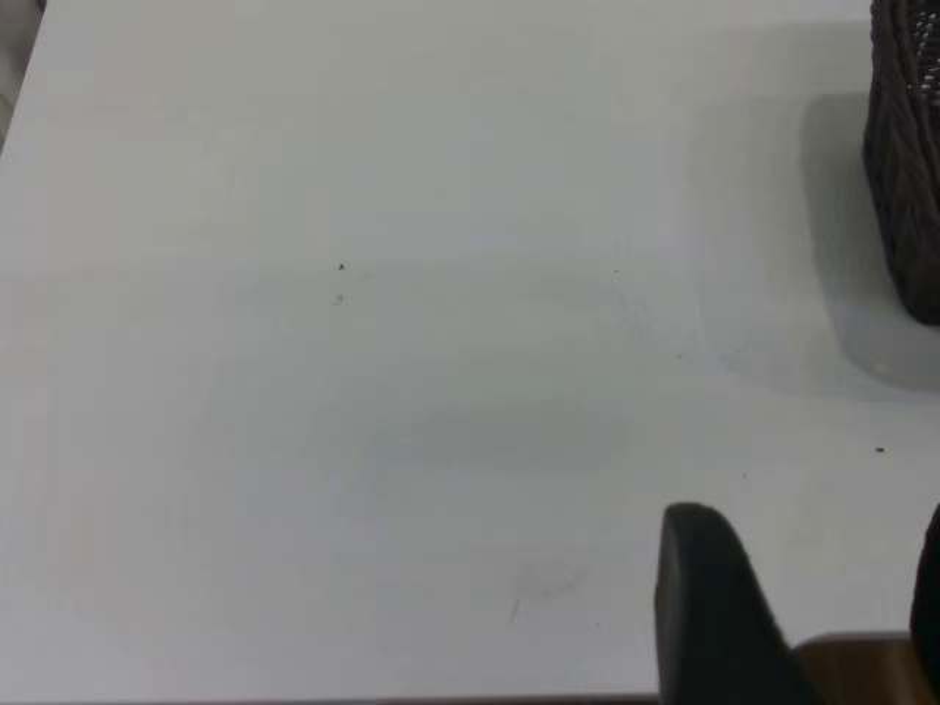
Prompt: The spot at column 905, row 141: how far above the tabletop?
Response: About 0.087 m

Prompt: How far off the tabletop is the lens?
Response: About 0.432 m

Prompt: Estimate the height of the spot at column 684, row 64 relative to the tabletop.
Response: About 0.000 m

